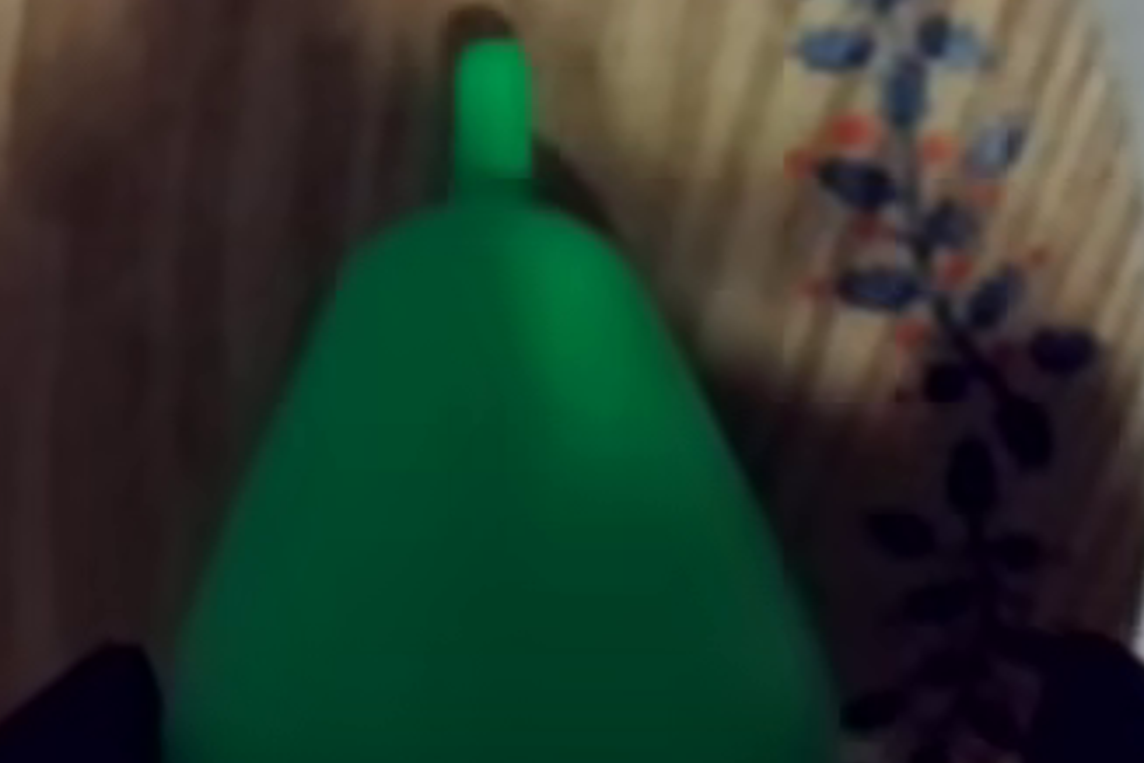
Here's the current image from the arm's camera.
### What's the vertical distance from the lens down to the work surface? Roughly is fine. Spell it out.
Fourteen centimetres

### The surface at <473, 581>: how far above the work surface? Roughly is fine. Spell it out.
Five centimetres

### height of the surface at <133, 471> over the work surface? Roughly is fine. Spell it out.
Zero centimetres

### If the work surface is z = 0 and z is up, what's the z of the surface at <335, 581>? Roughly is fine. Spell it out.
Five centimetres

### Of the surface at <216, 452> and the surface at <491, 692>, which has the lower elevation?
The surface at <216, 452>

